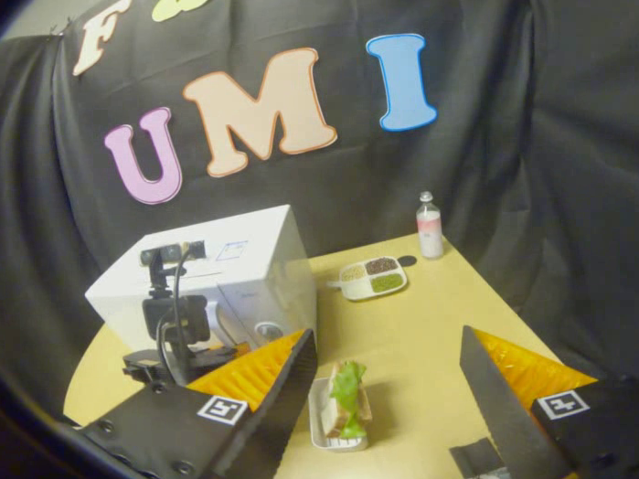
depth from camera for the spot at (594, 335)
The spot at (594, 335) lies at roughly 23.2 inches from the camera.
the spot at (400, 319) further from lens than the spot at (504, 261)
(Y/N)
N
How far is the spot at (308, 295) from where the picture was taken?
The spot at (308, 295) sits 24.1 inches from the camera.
